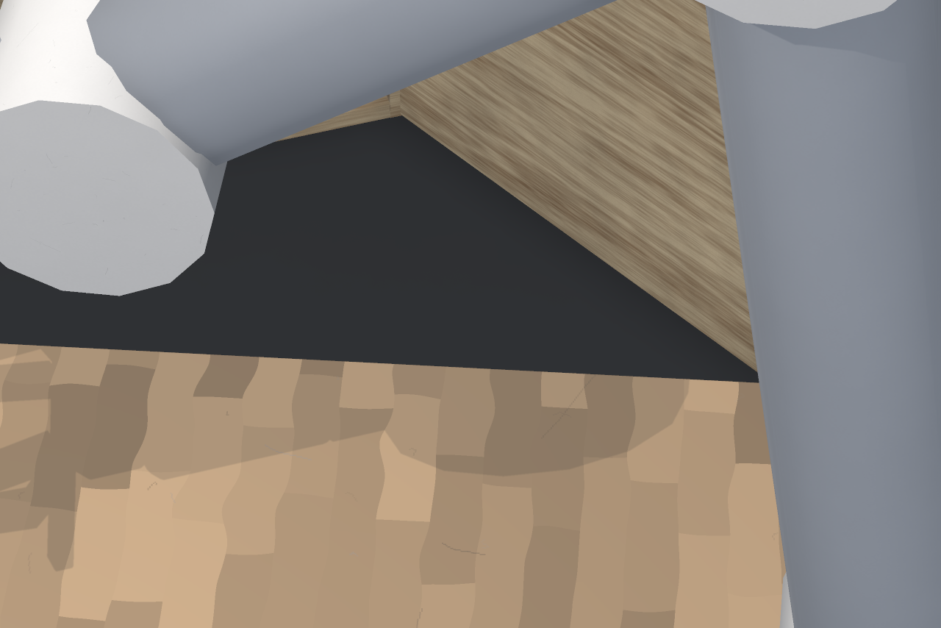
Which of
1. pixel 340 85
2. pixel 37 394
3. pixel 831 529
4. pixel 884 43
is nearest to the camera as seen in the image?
pixel 884 43

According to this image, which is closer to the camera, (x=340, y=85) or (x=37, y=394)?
(x=340, y=85)

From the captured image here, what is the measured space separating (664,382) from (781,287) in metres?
0.490

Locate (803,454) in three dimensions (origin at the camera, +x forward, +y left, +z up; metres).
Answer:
(1.049, -0.108, -0.045)

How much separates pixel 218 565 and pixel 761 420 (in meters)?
0.256

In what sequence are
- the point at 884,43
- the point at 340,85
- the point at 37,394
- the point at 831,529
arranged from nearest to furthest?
the point at 884,43
the point at 340,85
the point at 831,529
the point at 37,394

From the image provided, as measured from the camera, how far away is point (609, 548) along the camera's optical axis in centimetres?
141.6

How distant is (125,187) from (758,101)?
0.754ft

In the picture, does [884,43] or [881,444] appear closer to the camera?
[884,43]

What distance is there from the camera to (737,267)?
235.7cm

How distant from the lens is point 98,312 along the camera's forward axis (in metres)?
2.458

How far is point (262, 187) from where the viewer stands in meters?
2.552

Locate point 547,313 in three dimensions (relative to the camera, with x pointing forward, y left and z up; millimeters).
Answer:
(2456, -58, 0)

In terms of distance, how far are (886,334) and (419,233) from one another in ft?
5.011

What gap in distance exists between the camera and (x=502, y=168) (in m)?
2.532

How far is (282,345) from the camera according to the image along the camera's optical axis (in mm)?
2434

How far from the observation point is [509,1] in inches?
37.33

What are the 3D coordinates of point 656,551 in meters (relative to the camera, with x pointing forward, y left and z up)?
(1.415, -0.081, -0.104)

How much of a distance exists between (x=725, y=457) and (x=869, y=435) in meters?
0.422

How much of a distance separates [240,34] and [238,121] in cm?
3.6

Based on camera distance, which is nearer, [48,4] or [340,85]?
[340,85]

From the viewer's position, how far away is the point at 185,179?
105.3 cm

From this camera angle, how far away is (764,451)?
4.772 ft
